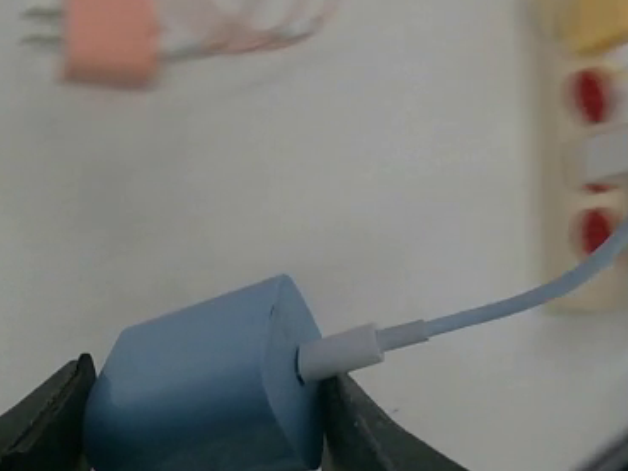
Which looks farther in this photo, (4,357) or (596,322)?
(596,322)

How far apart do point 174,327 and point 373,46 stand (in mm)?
312

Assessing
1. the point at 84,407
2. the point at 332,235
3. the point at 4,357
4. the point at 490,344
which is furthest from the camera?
the point at 490,344

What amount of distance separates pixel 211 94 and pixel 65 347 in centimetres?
15.3

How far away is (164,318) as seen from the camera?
14.8cm

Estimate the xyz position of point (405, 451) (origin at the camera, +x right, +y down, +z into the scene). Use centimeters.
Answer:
(1.3, 3.1, 9.5)

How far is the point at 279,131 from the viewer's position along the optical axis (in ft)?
1.239

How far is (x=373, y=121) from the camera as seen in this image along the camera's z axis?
16.12 inches

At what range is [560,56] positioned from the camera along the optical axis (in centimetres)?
45.6

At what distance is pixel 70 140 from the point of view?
0.320m

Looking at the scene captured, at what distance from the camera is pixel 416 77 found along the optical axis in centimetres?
42.8

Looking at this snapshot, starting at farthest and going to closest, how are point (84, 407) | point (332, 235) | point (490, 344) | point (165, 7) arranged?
point (490, 344), point (332, 235), point (165, 7), point (84, 407)

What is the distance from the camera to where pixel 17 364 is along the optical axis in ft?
0.966

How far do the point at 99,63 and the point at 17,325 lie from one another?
12.8 cm

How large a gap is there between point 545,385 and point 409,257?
0.135m

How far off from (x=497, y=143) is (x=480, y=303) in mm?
105

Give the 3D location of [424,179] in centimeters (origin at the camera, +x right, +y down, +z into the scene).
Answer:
(6.6, -3.3, 42.3)

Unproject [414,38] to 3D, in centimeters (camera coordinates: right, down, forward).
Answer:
(6.0, -12.0, 43.2)

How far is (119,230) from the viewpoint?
326mm

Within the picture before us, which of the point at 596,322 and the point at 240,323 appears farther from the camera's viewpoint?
the point at 596,322

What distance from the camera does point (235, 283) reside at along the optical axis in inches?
13.91

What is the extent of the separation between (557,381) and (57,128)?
35.2cm

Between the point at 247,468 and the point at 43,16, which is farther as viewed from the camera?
the point at 43,16
